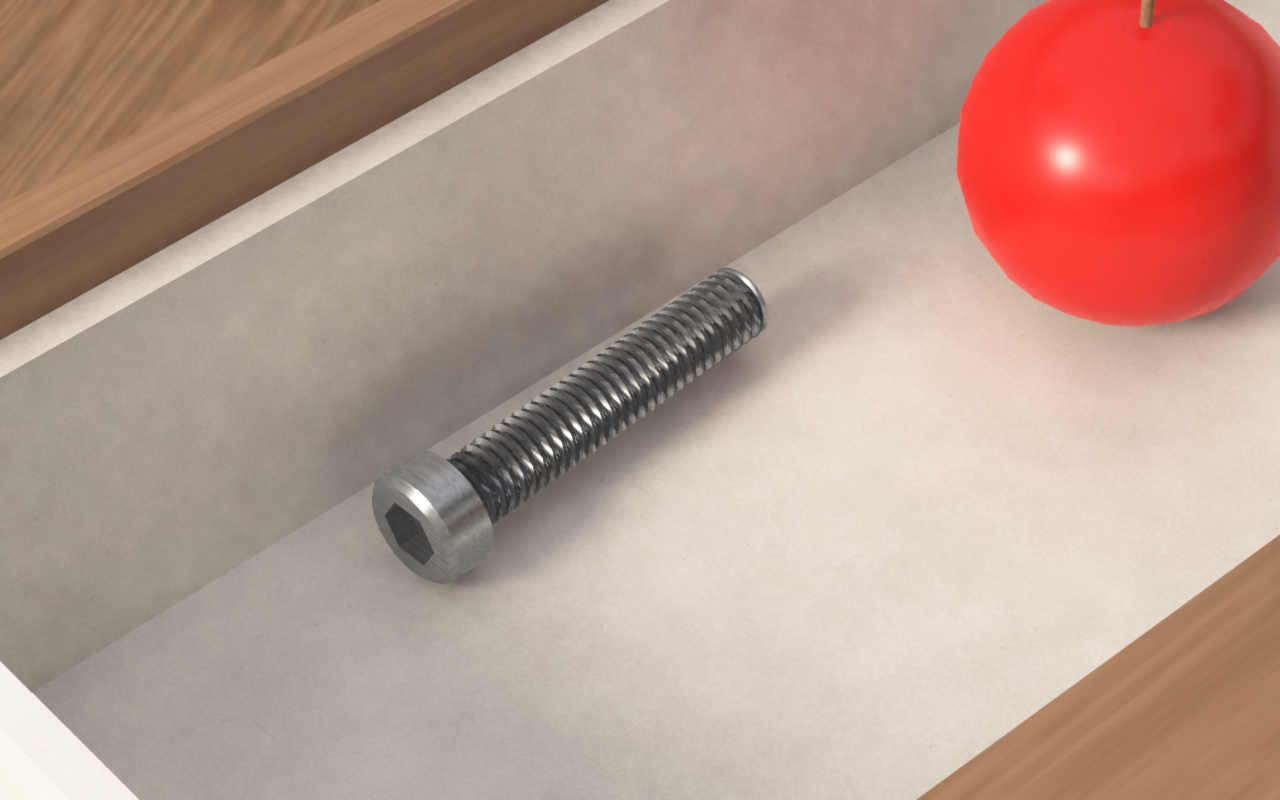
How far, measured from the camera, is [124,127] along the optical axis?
2.887 meters

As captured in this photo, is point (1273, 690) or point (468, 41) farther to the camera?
point (468, 41)

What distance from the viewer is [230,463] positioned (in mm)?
684

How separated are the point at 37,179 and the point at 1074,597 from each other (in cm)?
223.5

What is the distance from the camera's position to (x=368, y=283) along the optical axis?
68.4 centimetres

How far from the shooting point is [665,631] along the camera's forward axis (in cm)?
68.7

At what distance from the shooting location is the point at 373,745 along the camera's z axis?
669 mm

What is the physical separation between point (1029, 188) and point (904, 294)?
5.4cm

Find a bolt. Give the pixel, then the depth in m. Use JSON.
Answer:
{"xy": [557, 429], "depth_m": 0.702}

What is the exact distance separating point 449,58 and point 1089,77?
0.127 metres

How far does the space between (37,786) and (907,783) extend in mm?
170

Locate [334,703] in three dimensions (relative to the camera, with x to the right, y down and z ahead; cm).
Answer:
(-5.8, 5.7, 67.7)

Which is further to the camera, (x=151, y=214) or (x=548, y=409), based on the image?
(x=548, y=409)

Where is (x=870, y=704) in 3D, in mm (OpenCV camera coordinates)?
(43, 57, 673)

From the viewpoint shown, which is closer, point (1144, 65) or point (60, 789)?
point (60, 789)

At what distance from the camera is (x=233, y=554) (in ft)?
2.296

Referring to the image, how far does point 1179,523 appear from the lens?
27.72 inches

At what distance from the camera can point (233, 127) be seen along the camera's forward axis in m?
0.648
